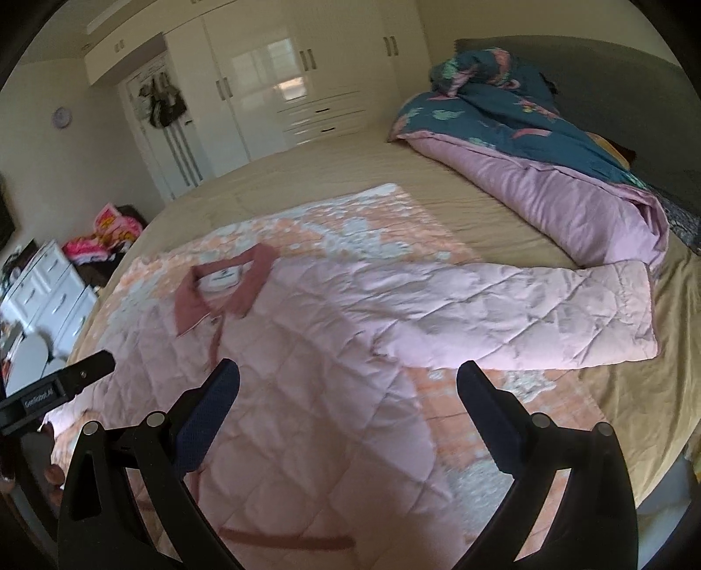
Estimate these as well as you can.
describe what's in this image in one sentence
A gripper's two dark fingers are held over a bed with a pink quilted jacket spread out on it, a bunched-up duvet near the headboard, and white wardrobes behind.
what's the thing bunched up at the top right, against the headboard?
It's a rumpled duvet, teal with a floral pattern on one side and lilac on the other.
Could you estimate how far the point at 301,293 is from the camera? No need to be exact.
17 in
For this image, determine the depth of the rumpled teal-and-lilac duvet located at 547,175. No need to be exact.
17 in
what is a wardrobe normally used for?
It's used for storing clothes.
